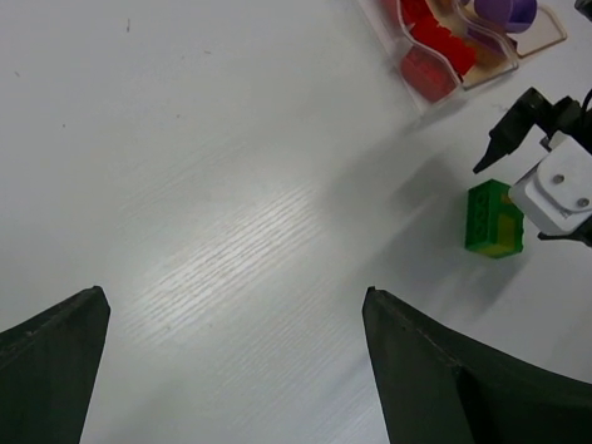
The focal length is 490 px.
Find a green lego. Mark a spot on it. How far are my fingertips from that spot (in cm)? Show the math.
Where the fingertips would meet: at (233, 300), depth ≈ 14.9 cm
Green lego: at (494, 225), depth ≈ 44.3 cm
Ahead = object depth - fingertip depth = 44.3 - 14.9 = 29.4 cm
Right of the fingertips ≈ 22.3 cm
Down from the fingertips ≈ -3.1 cm
Distance = √(ahead² + right² + down²) = √(29.4² + 22.3² + (-3.1)²) = 37.0 cm
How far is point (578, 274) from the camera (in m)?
0.50
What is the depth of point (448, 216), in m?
0.47
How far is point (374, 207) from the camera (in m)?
0.45
